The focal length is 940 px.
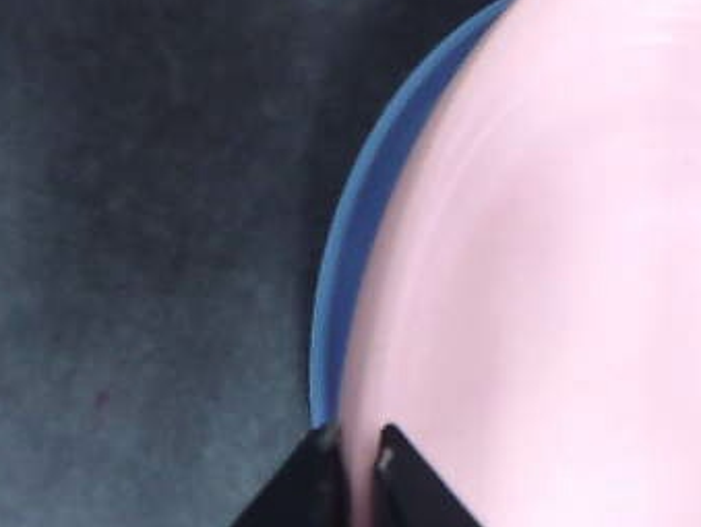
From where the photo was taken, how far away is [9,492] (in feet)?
0.625

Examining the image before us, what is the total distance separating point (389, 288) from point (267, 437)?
0.342 feet

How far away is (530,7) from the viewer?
0.476ft

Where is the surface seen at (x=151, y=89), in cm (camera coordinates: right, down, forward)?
(-4.4, -3.9, 20.8)

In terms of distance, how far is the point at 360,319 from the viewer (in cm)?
11.7

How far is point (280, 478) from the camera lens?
0.107m

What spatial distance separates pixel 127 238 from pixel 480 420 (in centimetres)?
9.1

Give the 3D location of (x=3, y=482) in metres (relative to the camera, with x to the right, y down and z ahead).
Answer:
(-0.069, 0.044, 0.190)

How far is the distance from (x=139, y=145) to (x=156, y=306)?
0.036 meters

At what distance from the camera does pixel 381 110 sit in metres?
0.228

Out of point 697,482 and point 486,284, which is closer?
point 486,284

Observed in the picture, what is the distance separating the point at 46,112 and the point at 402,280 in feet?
0.373

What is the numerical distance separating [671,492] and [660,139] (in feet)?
0.226

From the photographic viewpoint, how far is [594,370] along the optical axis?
0.171 meters

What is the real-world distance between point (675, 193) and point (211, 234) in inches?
3.88

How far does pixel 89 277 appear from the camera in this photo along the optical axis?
199 mm

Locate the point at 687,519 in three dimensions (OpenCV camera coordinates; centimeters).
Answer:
(6.7, 5.1, 18.8)

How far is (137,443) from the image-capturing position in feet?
0.657

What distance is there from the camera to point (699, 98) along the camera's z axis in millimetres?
184

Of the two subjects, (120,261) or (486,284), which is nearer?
(486,284)

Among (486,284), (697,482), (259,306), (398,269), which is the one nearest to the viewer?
(398,269)

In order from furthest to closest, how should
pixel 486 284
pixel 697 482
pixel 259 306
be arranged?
pixel 259 306, pixel 697 482, pixel 486 284

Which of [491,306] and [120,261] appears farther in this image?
[120,261]
